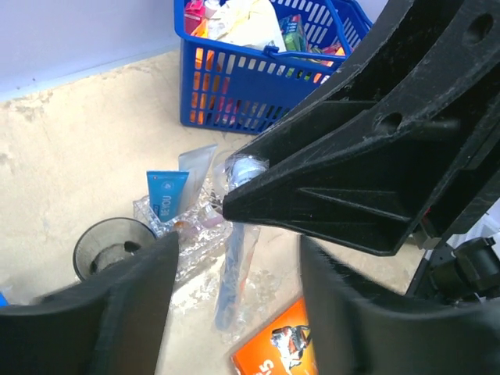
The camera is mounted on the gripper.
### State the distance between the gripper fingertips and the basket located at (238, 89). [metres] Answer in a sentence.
That's about 0.412 metres.

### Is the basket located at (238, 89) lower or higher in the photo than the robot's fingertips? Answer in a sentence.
In the photo, the basket located at (238, 89) appears higher than the robot's fingertips.

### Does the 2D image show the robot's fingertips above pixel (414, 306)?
Yes.

